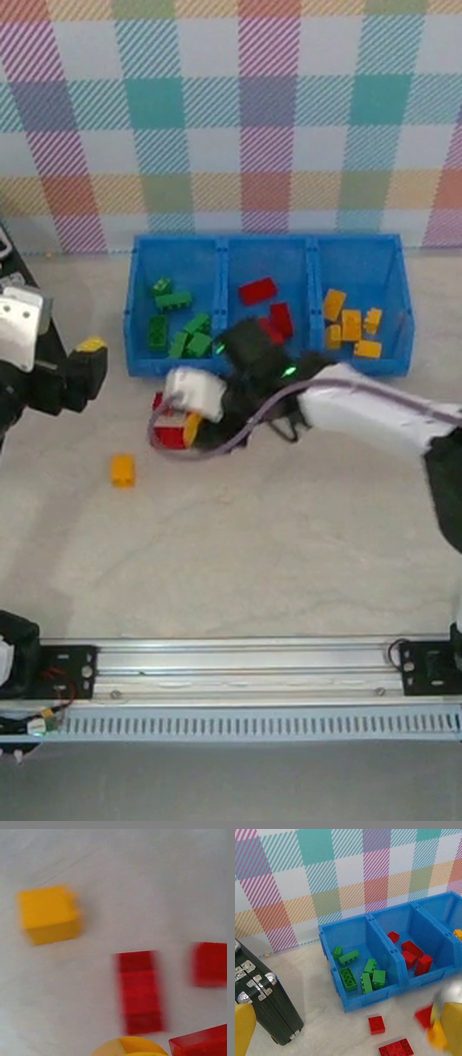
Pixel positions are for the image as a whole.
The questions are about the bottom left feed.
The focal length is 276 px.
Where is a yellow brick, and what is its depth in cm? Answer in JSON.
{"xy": [48, 914], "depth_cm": 20.1}
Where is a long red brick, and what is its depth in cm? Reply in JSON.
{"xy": [139, 991], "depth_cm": 20.4}
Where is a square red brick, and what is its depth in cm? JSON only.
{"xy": [214, 963], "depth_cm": 21.5}
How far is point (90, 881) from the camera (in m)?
0.25
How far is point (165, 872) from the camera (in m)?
0.26
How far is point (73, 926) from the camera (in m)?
0.21
